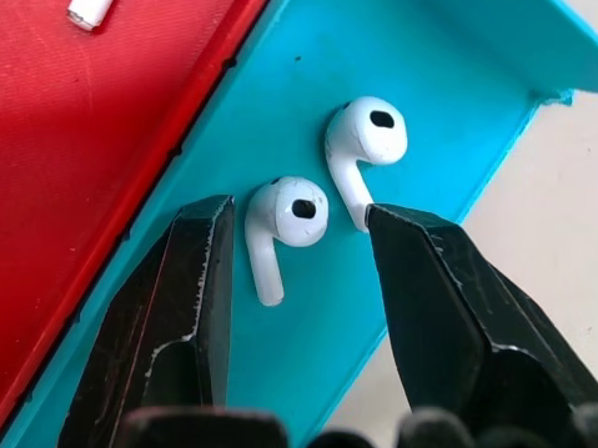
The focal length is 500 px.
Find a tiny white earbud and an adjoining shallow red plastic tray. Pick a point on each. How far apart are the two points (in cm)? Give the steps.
Tiny white earbud: pixel (367, 131), depth ≈ 10.5 cm
Adjoining shallow red plastic tray: pixel (29, 127), depth ≈ 9.9 cm
Gap in the image plane ≈ 6.9 cm
Depth gap = 10.5 − 9.9 = 0.6 cm
Distance = √(gap in the image plane² + depth gap²) = √(6.9² + 0.6²) = 6.9 cm
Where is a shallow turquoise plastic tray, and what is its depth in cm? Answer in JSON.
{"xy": [403, 6], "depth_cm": 11.3}
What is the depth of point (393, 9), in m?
0.113
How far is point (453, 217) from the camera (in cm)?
12.4
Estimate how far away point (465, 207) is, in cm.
12.4
